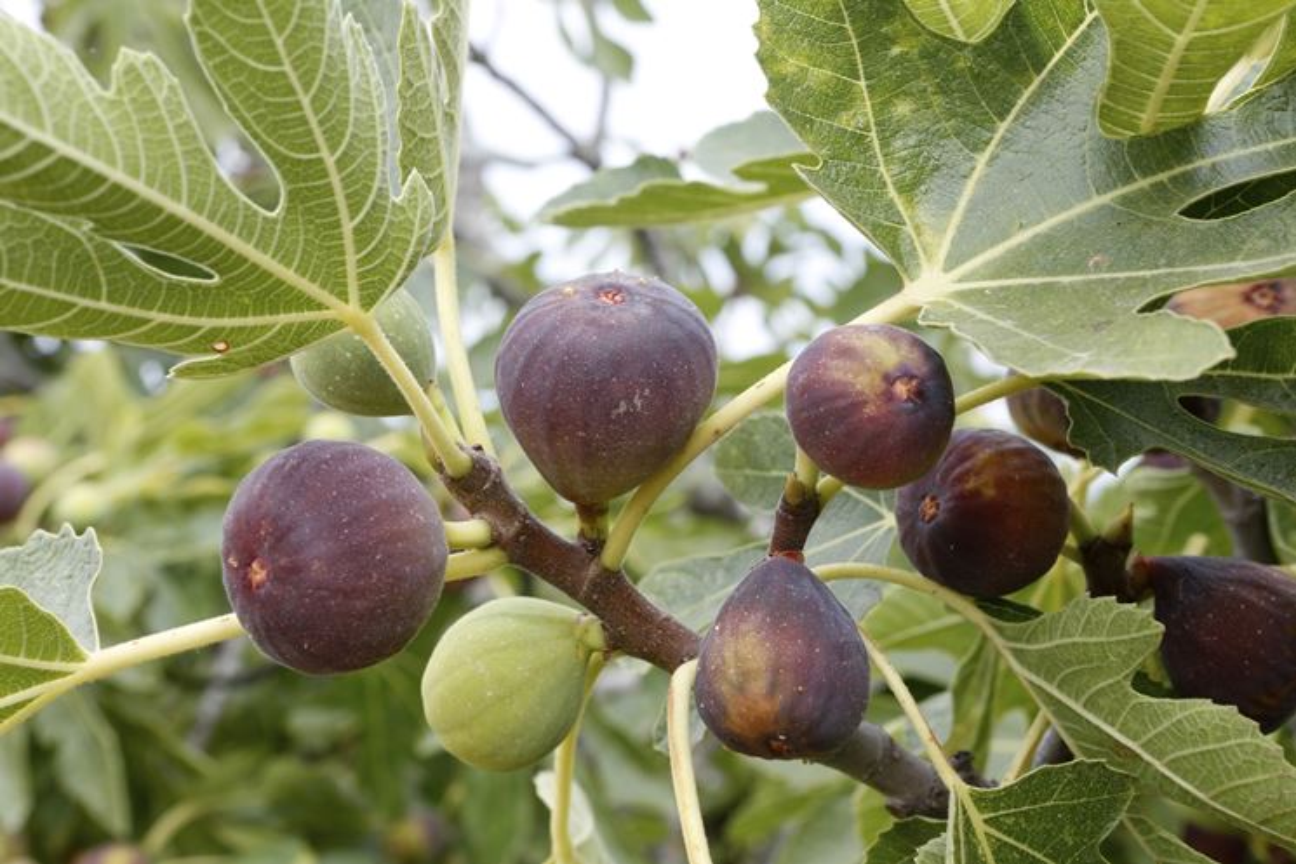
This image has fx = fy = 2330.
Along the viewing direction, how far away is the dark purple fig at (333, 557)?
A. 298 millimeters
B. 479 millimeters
B
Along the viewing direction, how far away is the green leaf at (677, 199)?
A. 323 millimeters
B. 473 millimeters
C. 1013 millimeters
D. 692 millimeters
D
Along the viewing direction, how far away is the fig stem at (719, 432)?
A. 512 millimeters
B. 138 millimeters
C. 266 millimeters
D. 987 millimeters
A
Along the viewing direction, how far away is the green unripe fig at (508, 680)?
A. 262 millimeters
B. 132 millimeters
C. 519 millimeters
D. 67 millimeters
C
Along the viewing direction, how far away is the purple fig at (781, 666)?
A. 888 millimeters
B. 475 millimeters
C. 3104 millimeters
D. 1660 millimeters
B
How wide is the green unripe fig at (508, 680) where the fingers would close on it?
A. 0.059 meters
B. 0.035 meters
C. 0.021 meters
B
